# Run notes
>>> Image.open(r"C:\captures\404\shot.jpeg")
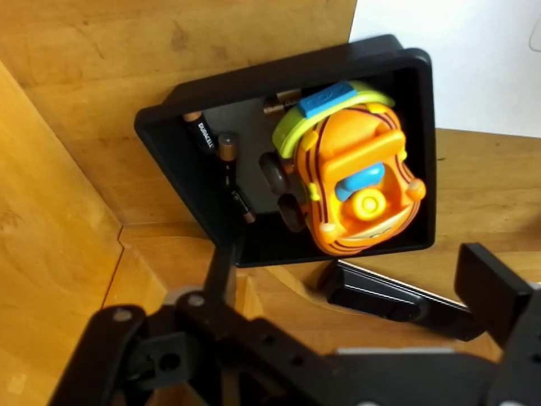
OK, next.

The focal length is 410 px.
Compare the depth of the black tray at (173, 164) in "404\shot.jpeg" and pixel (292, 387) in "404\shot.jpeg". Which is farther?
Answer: black tray at (173, 164) in "404\shot.jpeg"
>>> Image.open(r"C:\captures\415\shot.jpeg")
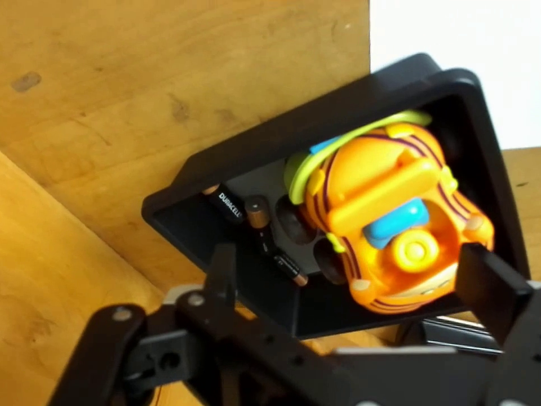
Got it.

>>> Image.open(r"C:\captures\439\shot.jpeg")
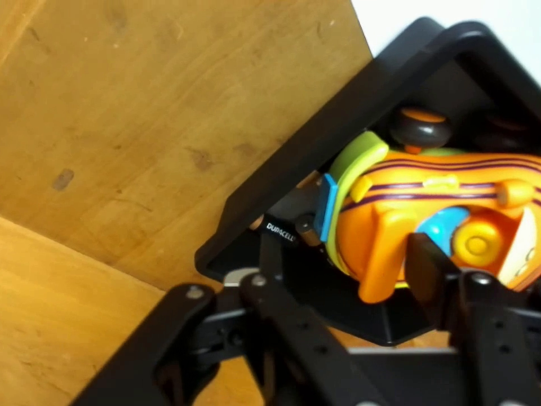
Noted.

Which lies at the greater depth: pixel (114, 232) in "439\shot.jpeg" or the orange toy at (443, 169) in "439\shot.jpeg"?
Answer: pixel (114, 232) in "439\shot.jpeg"
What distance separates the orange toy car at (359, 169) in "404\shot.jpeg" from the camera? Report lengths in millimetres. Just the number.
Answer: 224
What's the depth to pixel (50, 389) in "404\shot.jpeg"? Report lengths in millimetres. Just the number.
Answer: 302
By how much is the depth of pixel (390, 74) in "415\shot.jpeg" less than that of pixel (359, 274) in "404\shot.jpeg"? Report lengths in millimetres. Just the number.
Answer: 240
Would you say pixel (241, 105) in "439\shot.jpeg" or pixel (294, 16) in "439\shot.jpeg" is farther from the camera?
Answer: pixel (241, 105) in "439\shot.jpeg"
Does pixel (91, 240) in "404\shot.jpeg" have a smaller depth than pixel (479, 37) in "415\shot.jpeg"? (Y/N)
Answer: N.
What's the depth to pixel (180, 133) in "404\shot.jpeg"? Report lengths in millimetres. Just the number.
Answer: 285
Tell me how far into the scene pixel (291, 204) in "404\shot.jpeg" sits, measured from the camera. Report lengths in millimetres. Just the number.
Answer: 287
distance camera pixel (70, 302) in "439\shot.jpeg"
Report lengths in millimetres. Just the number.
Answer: 266
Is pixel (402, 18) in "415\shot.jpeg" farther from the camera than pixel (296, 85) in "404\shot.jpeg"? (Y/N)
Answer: N.
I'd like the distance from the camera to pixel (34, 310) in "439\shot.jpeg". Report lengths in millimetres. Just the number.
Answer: 247
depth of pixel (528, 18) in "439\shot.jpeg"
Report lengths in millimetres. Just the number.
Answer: 178
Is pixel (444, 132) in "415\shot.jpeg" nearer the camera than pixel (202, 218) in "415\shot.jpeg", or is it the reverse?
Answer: pixel (444, 132) in "415\shot.jpeg"
